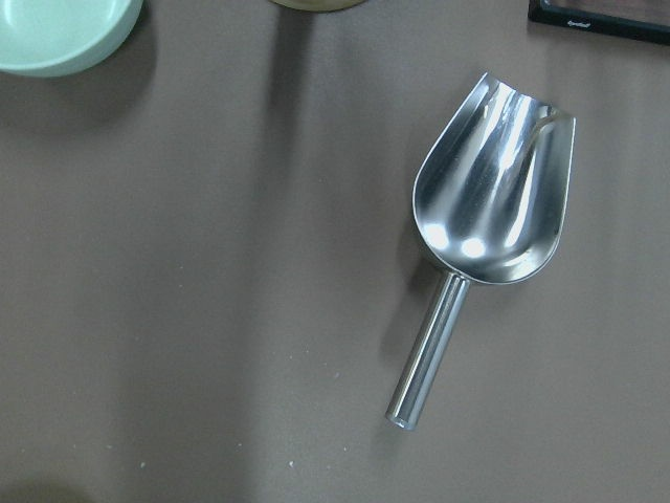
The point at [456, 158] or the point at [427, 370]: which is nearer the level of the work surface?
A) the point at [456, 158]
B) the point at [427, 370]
A) the point at [456, 158]
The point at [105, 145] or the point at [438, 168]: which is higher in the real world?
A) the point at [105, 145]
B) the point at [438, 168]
B) the point at [438, 168]
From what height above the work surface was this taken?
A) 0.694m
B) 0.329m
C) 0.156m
B) 0.329m
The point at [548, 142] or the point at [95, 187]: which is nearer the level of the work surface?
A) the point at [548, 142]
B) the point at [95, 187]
B) the point at [95, 187]
